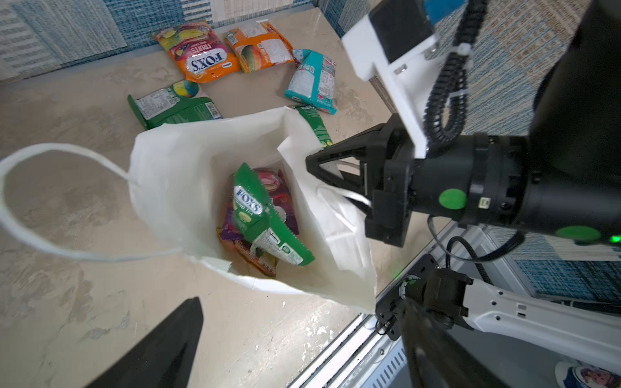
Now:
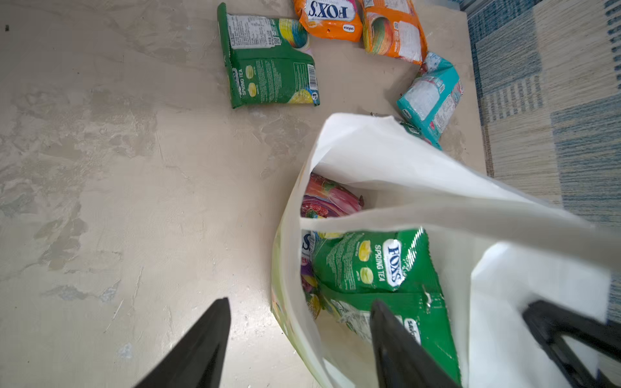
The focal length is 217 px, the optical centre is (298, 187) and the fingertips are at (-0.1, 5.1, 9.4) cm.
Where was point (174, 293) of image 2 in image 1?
[172, 301]
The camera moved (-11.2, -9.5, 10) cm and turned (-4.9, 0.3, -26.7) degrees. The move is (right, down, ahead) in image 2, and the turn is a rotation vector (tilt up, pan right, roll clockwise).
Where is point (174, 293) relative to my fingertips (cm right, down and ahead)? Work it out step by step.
Match in image 1: (172, 301)
Lens distortion: small
Without the rotation = (172, 301) rotated by (4.9, -0.3, 26.7) degrees = (141, 213)
Shift in y = 213 - 293 = -80 px
Pixels from centre = 213 - 187 = 26 px
Depth = (focal length × move down - pixels from centre × move ahead) / shift = (217 × (-9.5) - 26 × 10) / (-80) = (-2061.5 - 260) / (-80) = -2321.5 / (-80) = 29.0 cm
Right of the camera ≈ -16.6 cm
Down from the camera ≈ 13.3 cm
Offset = (right, down, depth) - fingertips = (-16.6, 13.3, 29.0) - (-0.1, 5.1, 9.4) = (-16.5, 8.2, 19.6) cm
Would closing now pinch that exact spot? no
